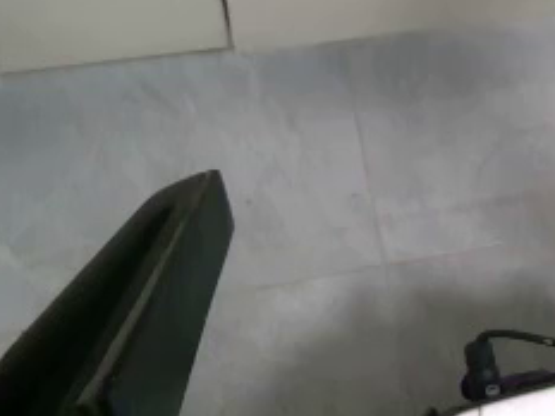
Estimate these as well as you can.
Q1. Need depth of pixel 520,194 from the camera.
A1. Approximately 31.8 in.

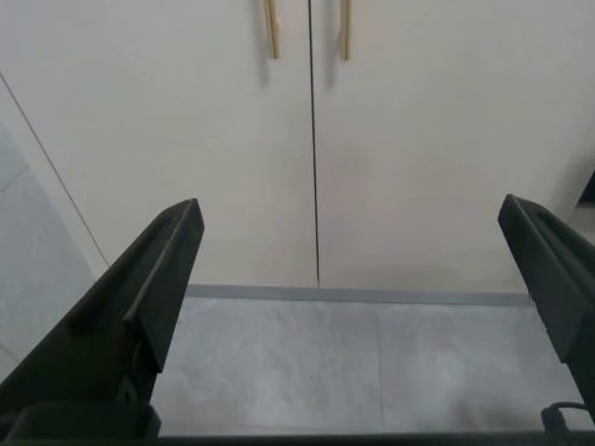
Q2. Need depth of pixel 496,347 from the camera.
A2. Approximately 28.3 in.

